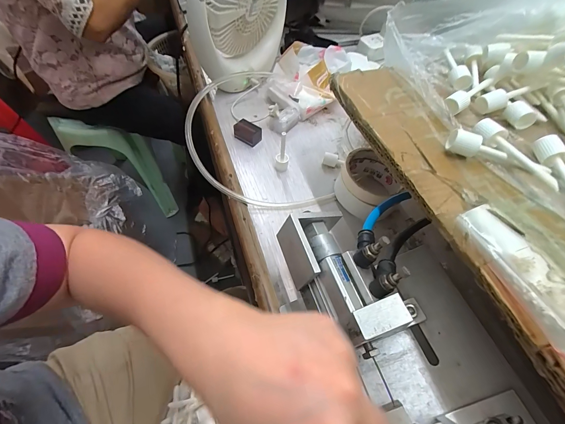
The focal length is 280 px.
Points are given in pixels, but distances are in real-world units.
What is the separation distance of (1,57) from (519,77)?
153.4 cm

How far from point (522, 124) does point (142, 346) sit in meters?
0.52

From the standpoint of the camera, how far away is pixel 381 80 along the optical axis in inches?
12.28

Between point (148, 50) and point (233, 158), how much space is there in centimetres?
67.5

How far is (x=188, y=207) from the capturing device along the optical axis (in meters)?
1.14

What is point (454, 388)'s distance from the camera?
0.725 ft

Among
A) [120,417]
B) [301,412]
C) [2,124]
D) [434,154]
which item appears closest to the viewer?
[301,412]

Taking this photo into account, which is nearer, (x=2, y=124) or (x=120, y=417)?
(x=120, y=417)

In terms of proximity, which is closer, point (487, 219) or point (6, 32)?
point (487, 219)

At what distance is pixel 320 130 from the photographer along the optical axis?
473 mm

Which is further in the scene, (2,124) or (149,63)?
(2,124)

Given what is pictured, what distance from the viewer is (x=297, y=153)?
17.36 inches

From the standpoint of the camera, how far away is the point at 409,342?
24.4cm

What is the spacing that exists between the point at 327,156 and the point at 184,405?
0.39 m

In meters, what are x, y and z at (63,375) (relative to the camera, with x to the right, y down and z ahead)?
(-0.265, 0.197, 0.340)

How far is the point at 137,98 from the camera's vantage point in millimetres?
766

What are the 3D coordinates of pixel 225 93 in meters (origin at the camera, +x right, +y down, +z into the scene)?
(-0.105, -0.219, 0.518)

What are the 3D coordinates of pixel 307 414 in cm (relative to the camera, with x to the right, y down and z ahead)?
(1.2, 9.3, 12.8)

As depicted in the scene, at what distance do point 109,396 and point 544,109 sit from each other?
22.81 inches

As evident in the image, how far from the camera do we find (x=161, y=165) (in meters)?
1.37

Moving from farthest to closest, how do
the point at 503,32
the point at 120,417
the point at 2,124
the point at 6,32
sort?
1. the point at 6,32
2. the point at 2,124
3. the point at 120,417
4. the point at 503,32

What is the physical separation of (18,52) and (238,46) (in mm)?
1068

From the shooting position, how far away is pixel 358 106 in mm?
282
